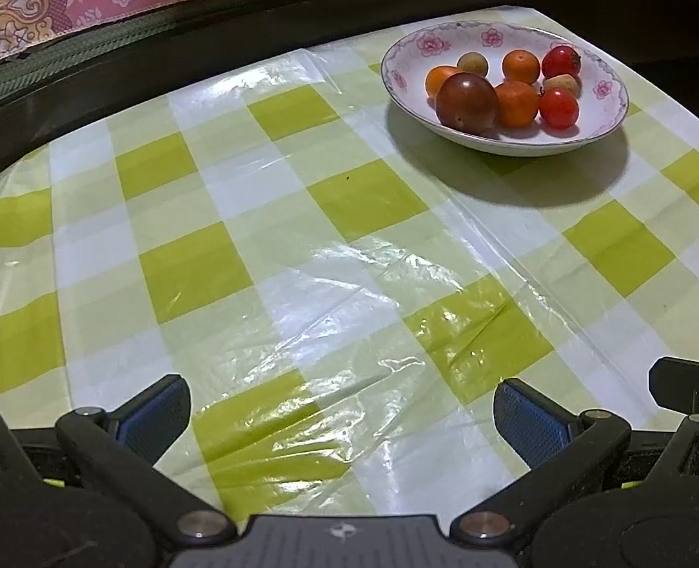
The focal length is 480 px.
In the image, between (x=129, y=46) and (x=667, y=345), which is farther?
(x=129, y=46)

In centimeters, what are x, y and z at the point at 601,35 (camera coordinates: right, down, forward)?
(34.0, -32.8, 51.4)

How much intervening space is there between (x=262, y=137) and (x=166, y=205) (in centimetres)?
8.8

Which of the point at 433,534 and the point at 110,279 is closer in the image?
the point at 433,534

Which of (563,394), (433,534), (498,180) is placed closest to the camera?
(433,534)

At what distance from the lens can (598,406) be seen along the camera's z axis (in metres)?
0.195

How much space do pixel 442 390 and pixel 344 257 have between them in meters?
0.092

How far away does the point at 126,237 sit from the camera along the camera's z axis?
0.277 meters

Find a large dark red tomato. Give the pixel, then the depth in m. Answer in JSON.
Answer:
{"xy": [466, 102], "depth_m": 0.280}

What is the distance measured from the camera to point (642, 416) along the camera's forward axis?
0.616 feet

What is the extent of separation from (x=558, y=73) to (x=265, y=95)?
0.234 metres

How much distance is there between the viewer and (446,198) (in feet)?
0.924

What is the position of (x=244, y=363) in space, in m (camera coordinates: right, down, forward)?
(-0.050, 0.038, 0.222)

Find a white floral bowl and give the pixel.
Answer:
[605, 115]

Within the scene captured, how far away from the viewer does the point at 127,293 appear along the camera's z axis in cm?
25.0

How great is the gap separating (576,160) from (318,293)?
20.0cm

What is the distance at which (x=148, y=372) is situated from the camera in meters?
0.220

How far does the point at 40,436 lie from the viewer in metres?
0.083

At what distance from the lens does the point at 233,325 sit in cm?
23.6
